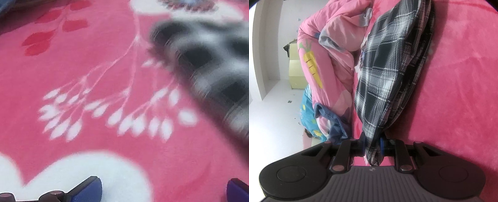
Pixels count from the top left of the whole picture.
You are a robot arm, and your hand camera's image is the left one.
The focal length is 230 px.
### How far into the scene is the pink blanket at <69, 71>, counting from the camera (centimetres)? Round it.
27 centimetres

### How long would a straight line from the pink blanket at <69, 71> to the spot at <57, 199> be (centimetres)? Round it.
20 centimetres

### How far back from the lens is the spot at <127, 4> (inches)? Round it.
17 inches

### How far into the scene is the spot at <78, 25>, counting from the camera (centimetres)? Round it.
37 centimetres

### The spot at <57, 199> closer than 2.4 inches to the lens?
No

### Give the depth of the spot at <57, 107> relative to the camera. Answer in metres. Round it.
0.22 metres

